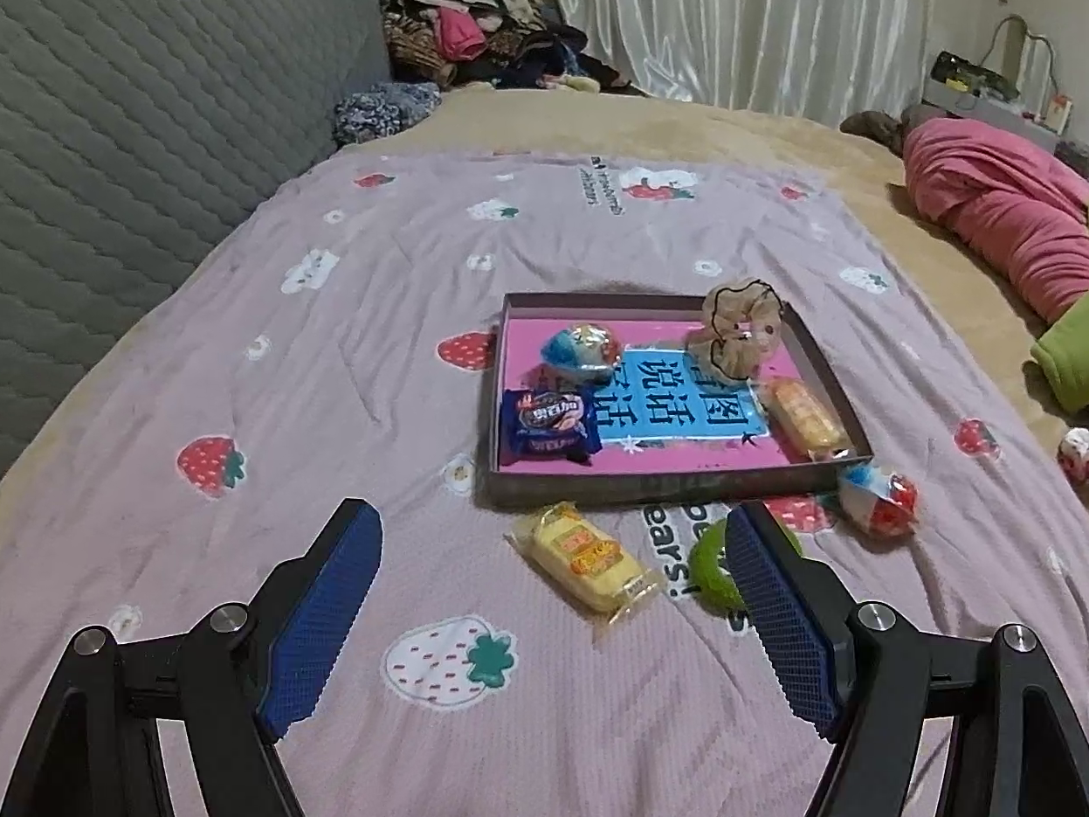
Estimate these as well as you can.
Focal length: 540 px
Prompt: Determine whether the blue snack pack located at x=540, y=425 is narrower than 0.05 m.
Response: nope

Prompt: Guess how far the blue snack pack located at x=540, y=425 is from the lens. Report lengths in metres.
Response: about 0.408 m

